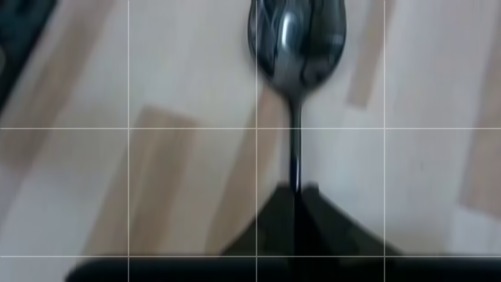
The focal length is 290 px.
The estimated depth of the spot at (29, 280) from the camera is 4.4 inches.
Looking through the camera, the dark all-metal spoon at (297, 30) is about 4.5 inches away.
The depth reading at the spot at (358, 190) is 4.5 inches.
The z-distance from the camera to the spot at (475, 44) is 4.9 inches.
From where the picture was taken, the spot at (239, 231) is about 4.4 inches away.
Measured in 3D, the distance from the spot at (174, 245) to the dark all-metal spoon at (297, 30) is 3.8 inches.
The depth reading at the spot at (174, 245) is 4.4 inches.
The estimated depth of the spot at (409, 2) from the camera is 5.1 inches.
